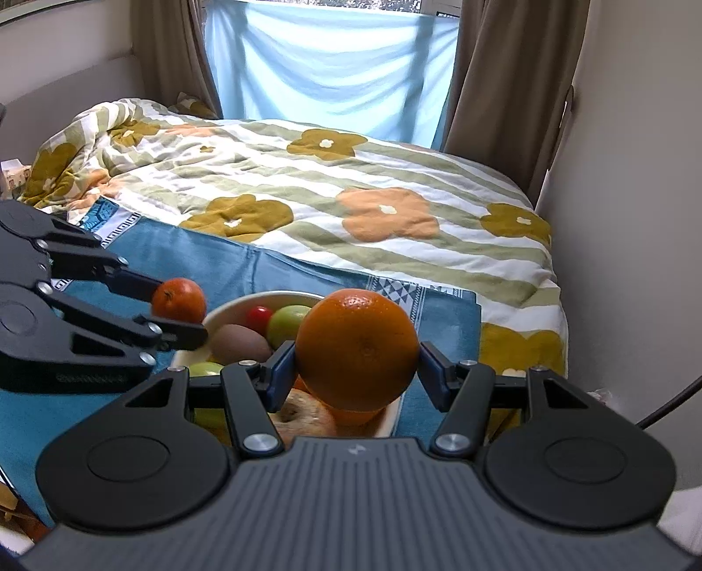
Query: how wide would u say the large orange seen at (356, 344) is
Result: ~0.048 m
Query: how far the large orange seen at (356, 344) from the green apple seen at (284, 326)
Result: ~0.179 m
Query: Depth reading at the white bowl?
Result: ~0.311 m
Query: how far apart the small red fruit seen at (179, 298) and the white bowl seen at (235, 310)
Result: ~0.138 m
Query: The green apple seen at (284, 326) or the small red fruit seen at (179, 298), which one's closer?
Result: The small red fruit
